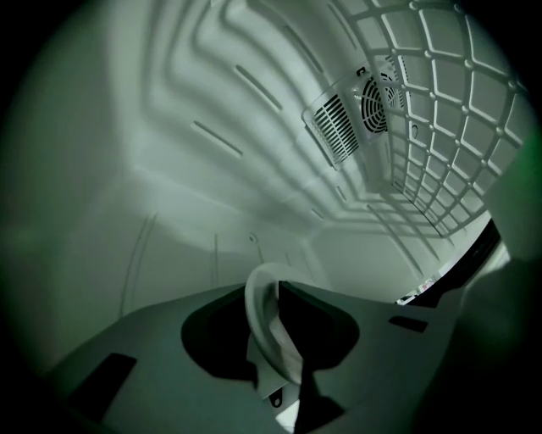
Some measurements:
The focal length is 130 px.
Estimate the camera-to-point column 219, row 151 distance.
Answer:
Approx. 0.113 meters.
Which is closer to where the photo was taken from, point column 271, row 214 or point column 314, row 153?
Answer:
Point column 314, row 153.
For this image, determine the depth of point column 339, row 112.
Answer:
Approx. 0.111 meters.
